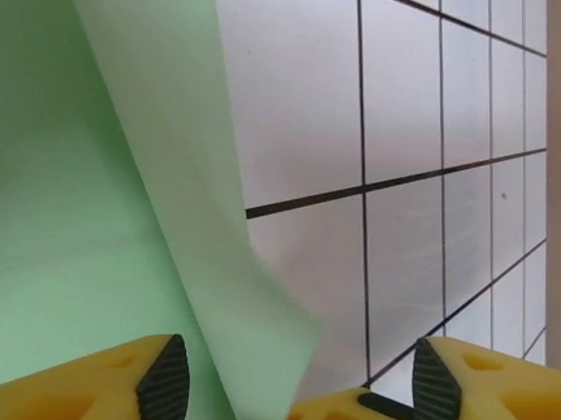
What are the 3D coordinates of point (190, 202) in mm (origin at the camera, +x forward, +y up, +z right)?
(168, 3, -29)

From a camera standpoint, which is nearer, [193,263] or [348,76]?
[193,263]

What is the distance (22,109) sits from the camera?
12.6 centimetres

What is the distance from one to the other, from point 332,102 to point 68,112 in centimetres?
12.5

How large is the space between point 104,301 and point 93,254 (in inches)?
0.56

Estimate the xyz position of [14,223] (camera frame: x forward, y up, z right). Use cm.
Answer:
(12.7, -0.3, -6.5)

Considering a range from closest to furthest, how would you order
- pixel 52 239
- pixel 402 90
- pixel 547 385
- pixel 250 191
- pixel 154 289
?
pixel 547 385 < pixel 52 239 < pixel 154 289 < pixel 250 191 < pixel 402 90

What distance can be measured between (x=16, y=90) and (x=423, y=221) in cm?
24.3

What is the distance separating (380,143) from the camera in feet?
0.866

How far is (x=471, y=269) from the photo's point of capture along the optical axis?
38.1cm

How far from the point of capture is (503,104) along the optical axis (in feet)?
1.389

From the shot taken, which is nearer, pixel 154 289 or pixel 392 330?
pixel 154 289

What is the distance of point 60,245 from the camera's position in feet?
0.448

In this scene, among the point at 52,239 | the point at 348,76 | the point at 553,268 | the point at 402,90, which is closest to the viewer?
the point at 52,239

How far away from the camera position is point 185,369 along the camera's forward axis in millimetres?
98

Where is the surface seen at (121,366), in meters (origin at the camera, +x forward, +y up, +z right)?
(0.080, -0.024, -0.024)

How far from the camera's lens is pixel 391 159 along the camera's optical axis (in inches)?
10.78

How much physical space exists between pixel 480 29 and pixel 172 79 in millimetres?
297

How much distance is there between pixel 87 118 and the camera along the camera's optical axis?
13.9cm

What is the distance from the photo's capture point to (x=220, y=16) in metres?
0.173

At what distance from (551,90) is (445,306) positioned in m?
0.399

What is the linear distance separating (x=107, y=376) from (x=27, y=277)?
0.067 metres

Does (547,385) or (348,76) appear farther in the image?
(348,76)
